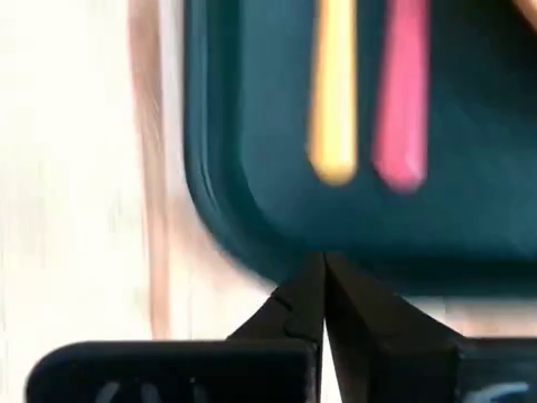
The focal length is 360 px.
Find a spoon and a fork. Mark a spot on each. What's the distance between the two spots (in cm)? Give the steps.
Spoon: pixel (333, 91), depth ≈ 15.8 cm
Fork: pixel (403, 91), depth ≈ 15.4 cm
Gap in the image plane ≈ 2.9 cm
Depth gap = 15.8 − 15.4 = 0.4 cm
Total distance = √(gap in the image plane² + depth gap²) = √(2.9² + 0.4²) = 2.9 cm
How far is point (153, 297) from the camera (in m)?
0.172
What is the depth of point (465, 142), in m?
0.155
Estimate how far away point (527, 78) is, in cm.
15.3
